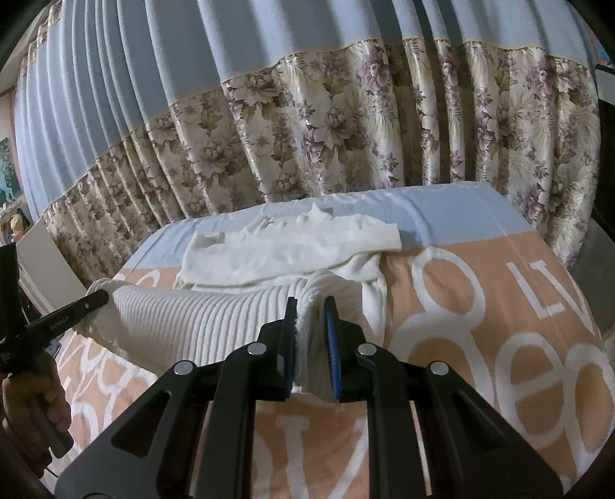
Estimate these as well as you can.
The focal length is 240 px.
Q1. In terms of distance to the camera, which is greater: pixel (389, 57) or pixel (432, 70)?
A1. pixel (389, 57)

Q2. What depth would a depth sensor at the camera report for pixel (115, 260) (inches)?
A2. 50.7

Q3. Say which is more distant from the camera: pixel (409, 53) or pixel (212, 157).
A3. pixel (212, 157)

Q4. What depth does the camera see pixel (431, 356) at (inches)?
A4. 8.2

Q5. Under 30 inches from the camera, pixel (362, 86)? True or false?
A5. true

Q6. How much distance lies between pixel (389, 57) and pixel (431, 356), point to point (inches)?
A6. 30.3

